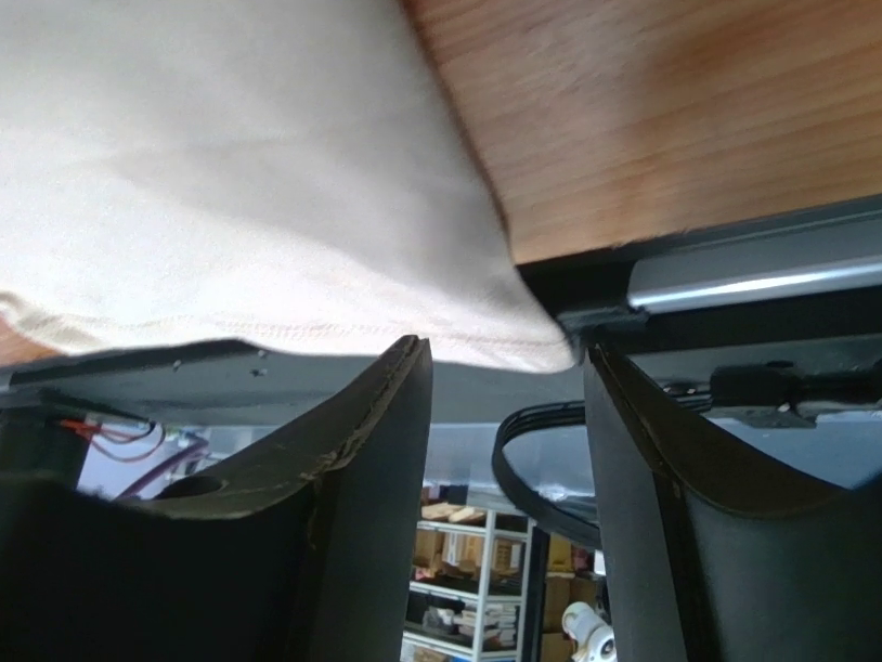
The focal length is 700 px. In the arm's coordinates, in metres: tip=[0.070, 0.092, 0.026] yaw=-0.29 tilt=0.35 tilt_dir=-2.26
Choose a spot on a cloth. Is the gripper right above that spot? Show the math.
Cloth: pixel (147, 161)
Spot straight below the gripper: (511, 291)
Gap right in the picture ≈ -0.065 m
Gap up in the picture ≈ 0.039 m
Picture right, in the arm's axes = (cos(yaw), sin(yaw)) = (cos(-0.29), sin(-0.29)) = (0.958, -0.286)
Picture up, in the arm's axes = (-sin(yaw), cos(yaw)) = (0.286, 0.958)
Move = gap right × picture right + gap up × picture up = -0.065 × (0.958, -0.286) + 0.039 × (0.286, 0.958) = (-0.051, 0.056) m
Goal = tip + move = (0.070, 0.092) + (-0.051, 0.056) = (0.019, 0.148) m
Distance to move = √((-0.051)² + 0.056²) = 0.076 m
Lined up (within 0.02 m)? 0.076 ≥ 0.02, so no
